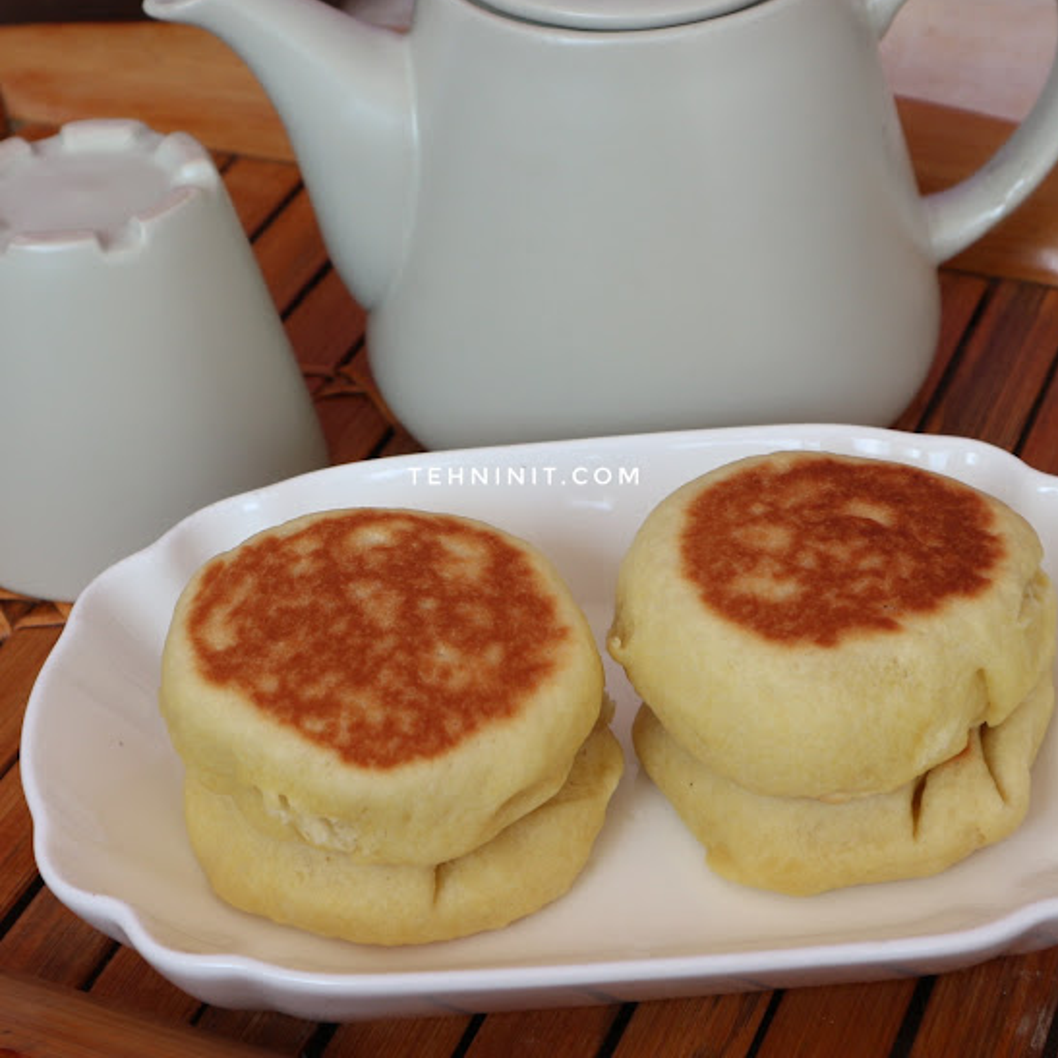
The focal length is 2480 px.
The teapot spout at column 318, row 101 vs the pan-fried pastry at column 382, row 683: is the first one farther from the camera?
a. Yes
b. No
a. Yes

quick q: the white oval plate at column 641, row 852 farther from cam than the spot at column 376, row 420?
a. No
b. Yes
a. No

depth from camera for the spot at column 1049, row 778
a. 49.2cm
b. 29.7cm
a. 49.2cm

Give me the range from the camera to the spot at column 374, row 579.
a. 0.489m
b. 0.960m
a. 0.489m

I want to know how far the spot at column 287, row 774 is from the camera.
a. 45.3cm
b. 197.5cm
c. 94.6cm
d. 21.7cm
a. 45.3cm

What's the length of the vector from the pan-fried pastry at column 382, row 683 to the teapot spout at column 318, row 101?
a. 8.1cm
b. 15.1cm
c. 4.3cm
b. 15.1cm

